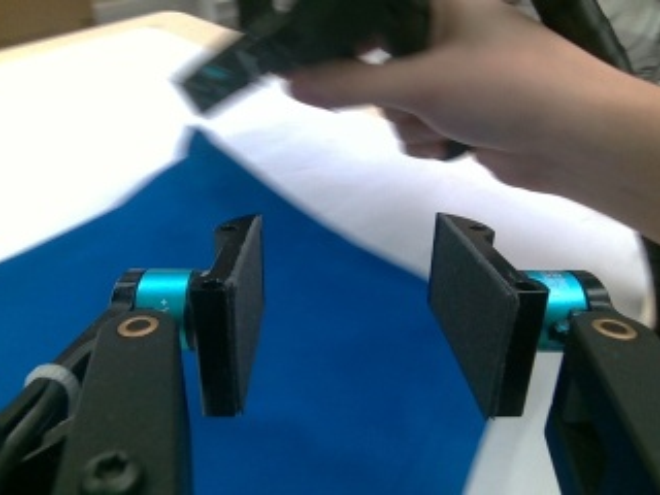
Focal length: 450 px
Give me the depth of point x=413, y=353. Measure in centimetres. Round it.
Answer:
~21 cm
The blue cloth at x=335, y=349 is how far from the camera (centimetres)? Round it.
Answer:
~21 cm
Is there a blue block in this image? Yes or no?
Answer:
no
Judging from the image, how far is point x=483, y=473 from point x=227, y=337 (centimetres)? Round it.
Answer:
~15 cm
